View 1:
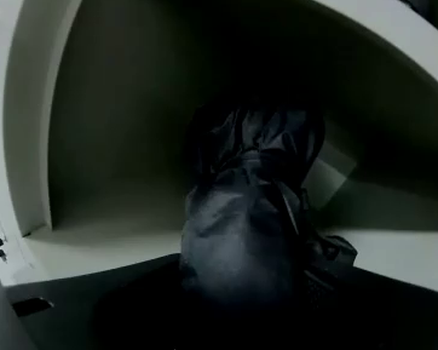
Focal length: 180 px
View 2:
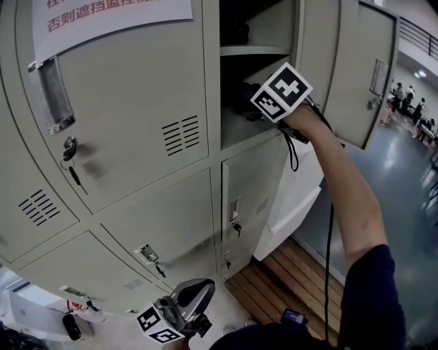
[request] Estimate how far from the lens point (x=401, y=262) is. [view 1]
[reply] Approx. 0.123 m.
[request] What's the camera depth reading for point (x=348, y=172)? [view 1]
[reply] Approx. 0.357 m.
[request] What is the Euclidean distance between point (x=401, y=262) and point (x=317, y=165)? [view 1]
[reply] Approx. 0.290 m.
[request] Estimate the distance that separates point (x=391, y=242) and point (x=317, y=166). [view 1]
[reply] Approx. 0.260 m.
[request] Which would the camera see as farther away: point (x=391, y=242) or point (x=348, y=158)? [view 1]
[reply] Point (x=348, y=158).
